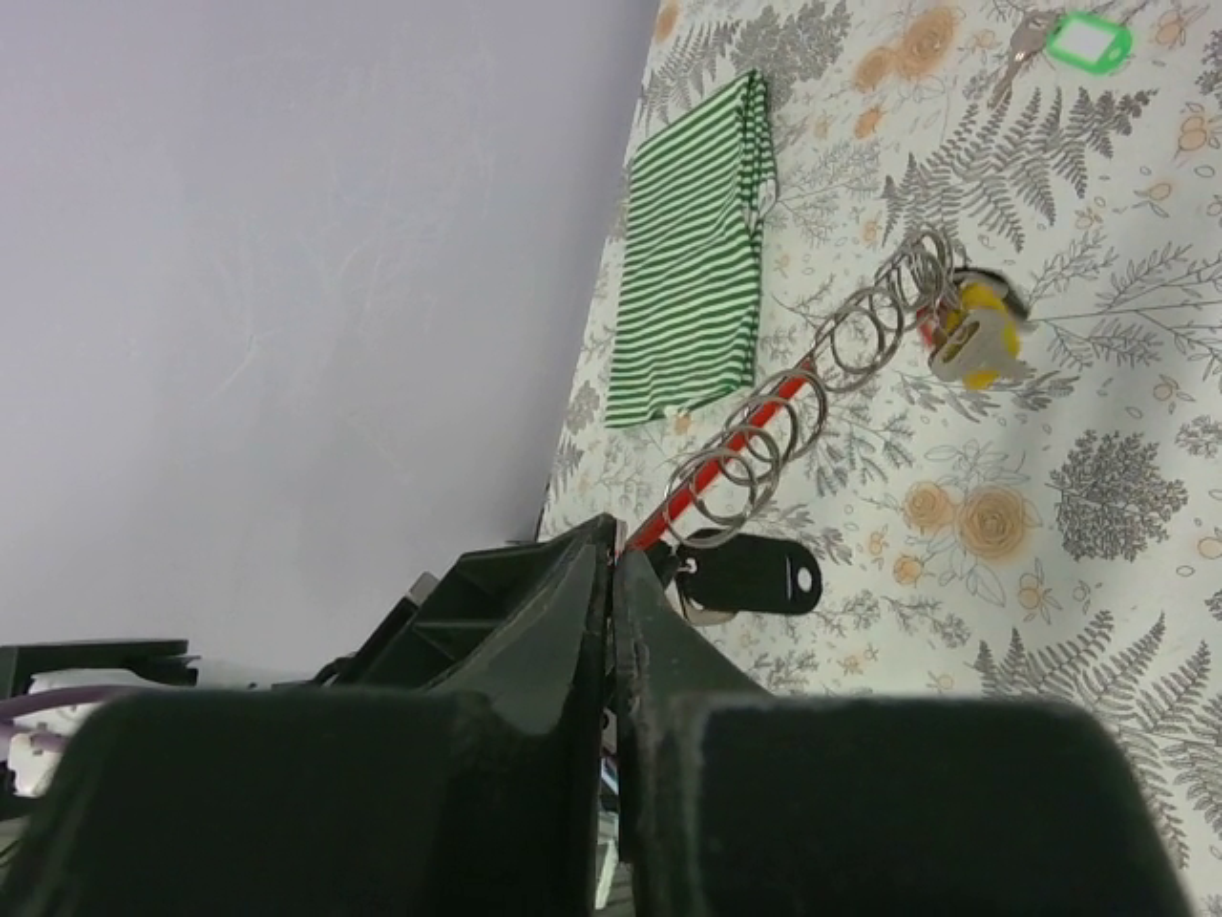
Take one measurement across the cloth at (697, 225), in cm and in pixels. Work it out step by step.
Physical size: about 27.2 cm
Edges: (680, 410), (710, 98)
Size in pixels = sqrt((710 - 680)^2 + (410 - 98)^2) = 313 px
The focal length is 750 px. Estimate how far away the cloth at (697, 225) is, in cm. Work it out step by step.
Depth = focal length * physical size / size in pixels = 750 * 27.2 / 313 = 65.2 cm
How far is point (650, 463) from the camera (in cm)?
67.1
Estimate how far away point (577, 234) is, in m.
0.858
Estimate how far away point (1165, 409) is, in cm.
33.5
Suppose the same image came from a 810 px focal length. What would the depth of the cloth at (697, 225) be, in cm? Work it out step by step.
Depth = focal length * physical size / size in pixels = 810 * 27.2 / 313 = 70.4 cm
